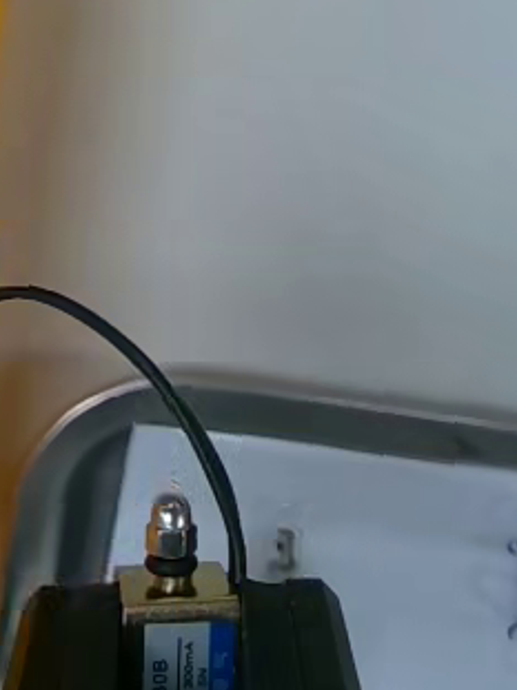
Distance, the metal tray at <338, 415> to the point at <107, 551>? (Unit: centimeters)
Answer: around 7.7 cm
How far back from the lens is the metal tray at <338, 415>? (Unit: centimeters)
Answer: around 26.7 cm
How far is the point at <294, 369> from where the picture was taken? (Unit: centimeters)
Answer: around 26.1 cm
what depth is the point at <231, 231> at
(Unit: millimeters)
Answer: around 247 mm
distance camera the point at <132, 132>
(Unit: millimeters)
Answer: around 234 mm
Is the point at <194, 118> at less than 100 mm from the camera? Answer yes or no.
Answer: no
